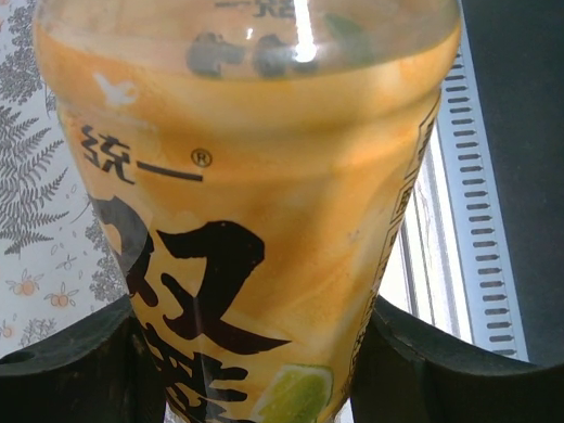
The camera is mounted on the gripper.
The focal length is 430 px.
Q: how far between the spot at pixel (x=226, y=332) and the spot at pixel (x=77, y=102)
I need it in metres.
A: 0.04 metres
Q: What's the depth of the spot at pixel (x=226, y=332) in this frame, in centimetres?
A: 7 centimetres
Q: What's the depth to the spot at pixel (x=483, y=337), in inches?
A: 14 inches
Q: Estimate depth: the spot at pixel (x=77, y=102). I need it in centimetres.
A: 5 centimetres
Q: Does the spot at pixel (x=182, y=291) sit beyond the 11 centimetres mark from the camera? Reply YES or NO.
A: NO
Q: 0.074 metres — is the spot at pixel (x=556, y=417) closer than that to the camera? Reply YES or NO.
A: YES
